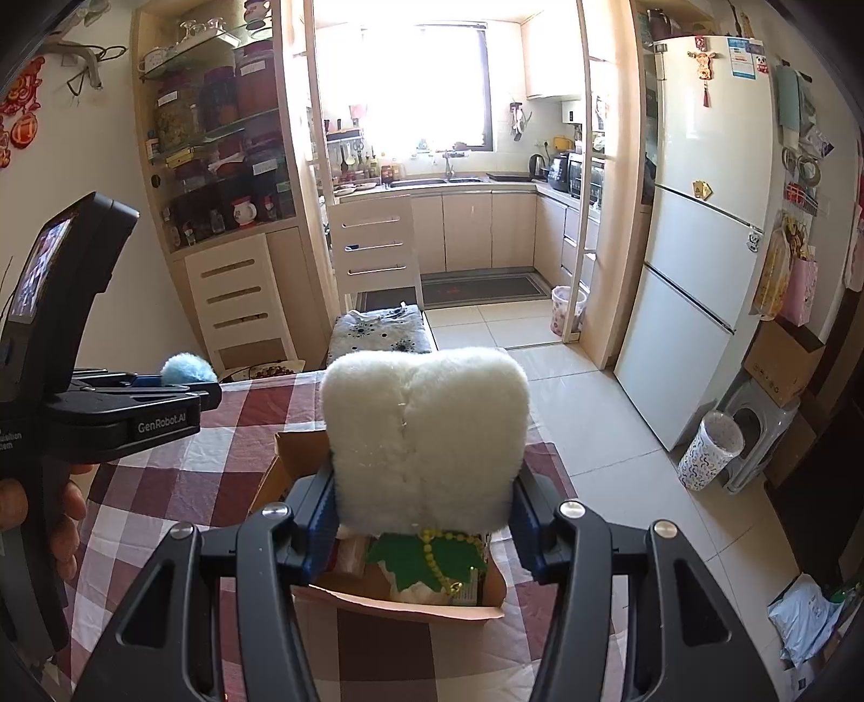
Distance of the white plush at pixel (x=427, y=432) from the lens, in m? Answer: 0.093 m
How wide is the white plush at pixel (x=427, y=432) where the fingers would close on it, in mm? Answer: 58 mm
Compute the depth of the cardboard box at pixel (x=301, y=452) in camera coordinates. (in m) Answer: 0.325 m
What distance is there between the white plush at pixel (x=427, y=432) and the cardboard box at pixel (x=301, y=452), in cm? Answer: 27.6 cm
